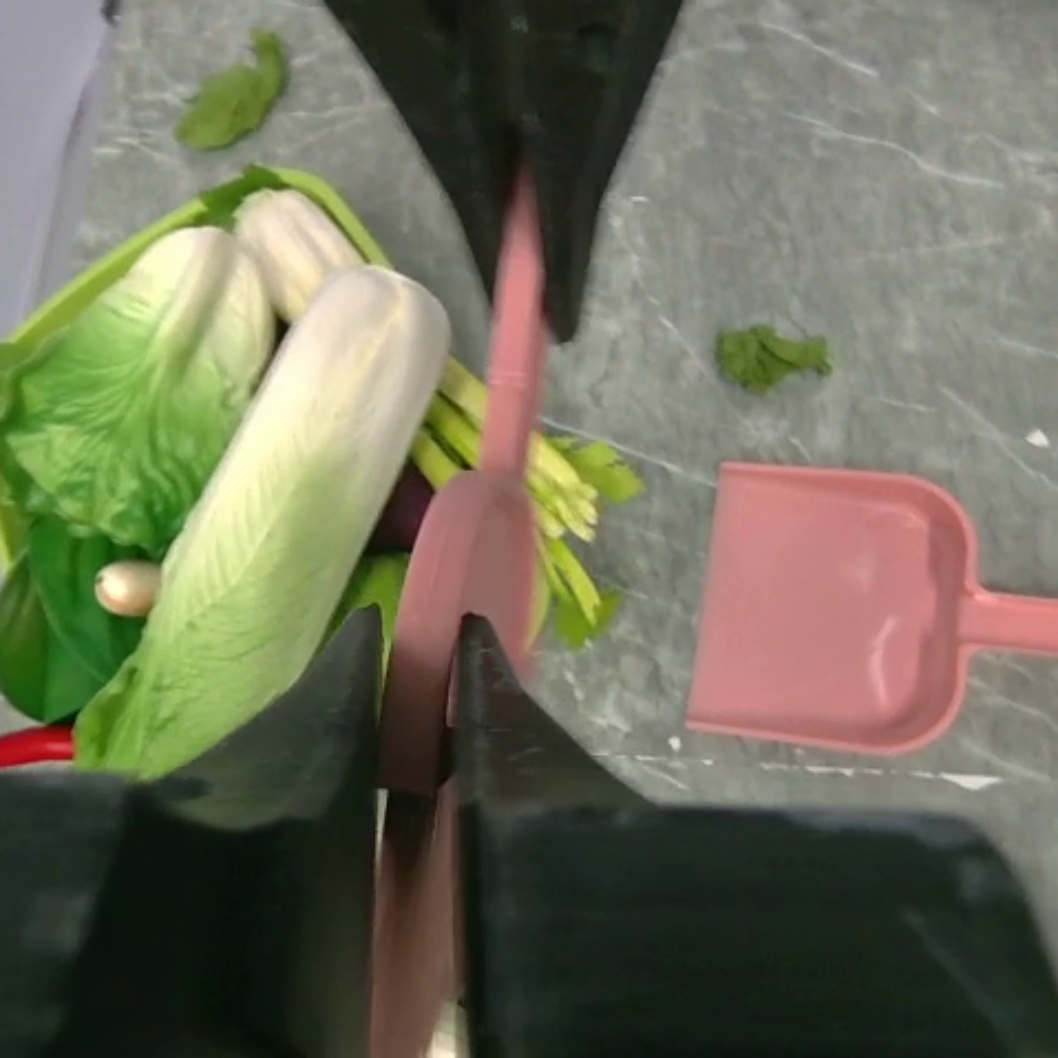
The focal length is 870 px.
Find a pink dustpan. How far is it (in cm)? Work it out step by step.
Pixel: (847, 606)
Edge pixels: (921, 744), (954, 499)
Size in the image = sqrt((954 - 921)^2 + (744 - 499)^2) = 247 px
Real size: about 12.0 cm
Distance from the camera = focal length * real size / size in the image = 870 * 12.0 / 247 = 42.3 cm
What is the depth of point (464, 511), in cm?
14.3
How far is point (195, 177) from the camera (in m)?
0.641
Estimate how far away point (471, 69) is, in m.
0.142
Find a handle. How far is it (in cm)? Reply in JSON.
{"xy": [999, 621], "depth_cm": 40.1}
